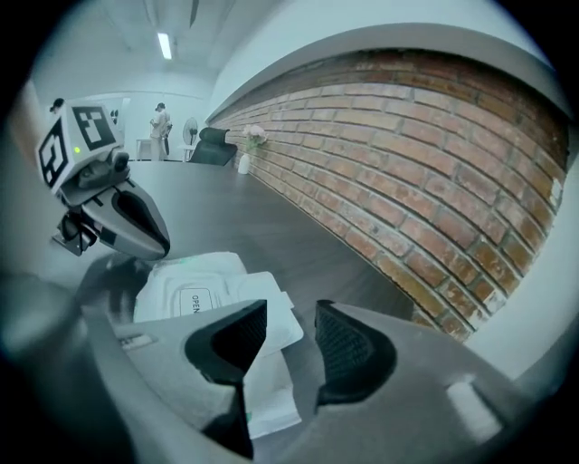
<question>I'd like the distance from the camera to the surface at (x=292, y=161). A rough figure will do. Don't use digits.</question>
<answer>Five hundred eighty-nine millimetres.</answer>
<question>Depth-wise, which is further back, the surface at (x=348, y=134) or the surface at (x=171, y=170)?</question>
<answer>The surface at (x=171, y=170).</answer>
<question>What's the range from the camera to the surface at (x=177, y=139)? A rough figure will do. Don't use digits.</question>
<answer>Two thousand seven hundred twenty-one millimetres.</answer>
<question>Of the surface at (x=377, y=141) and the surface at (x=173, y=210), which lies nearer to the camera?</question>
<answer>The surface at (x=173, y=210).</answer>
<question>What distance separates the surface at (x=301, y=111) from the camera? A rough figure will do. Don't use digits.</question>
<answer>Five hundred sixteen millimetres.</answer>
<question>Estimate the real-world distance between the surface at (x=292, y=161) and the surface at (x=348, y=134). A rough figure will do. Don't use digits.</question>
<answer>Two hundred eighty millimetres.</answer>
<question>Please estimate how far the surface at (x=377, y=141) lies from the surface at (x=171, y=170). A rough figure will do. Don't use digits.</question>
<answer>Eight hundred sixty millimetres.</answer>
